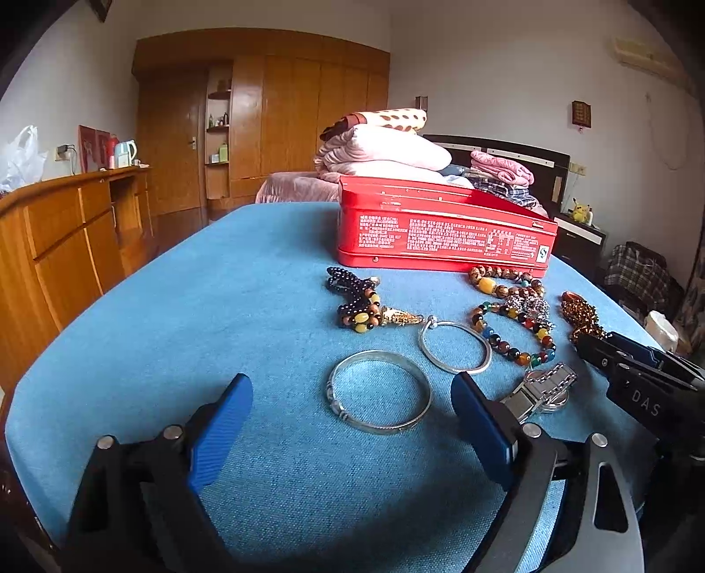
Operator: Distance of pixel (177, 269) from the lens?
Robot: 0.7 feet.
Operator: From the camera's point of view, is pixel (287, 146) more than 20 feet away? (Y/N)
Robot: N.
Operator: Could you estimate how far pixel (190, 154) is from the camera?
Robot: 9.0 feet.
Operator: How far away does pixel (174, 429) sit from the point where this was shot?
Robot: 0.2 feet.
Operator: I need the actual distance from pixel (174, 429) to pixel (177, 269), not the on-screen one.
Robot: 0.7 feet.
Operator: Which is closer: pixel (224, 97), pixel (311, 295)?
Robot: Pixel (311, 295).
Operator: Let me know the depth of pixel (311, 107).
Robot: 9.4 feet.
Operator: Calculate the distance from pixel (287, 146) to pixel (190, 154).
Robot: 4.5 feet.
